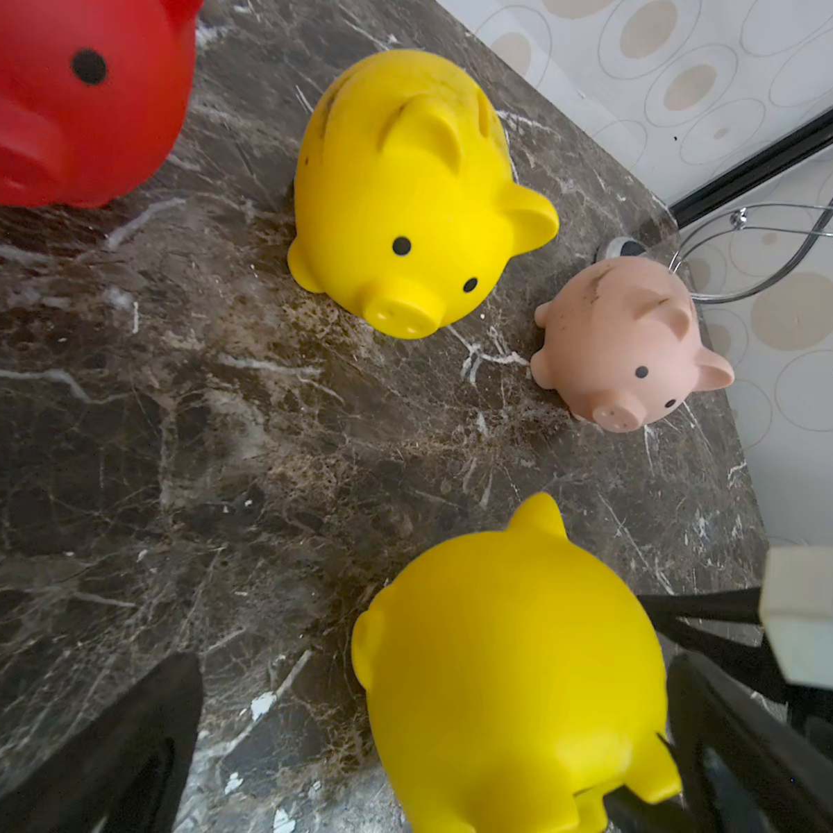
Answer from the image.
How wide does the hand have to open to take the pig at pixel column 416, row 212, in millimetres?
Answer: 114 mm
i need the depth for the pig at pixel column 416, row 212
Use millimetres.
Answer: 178 mm
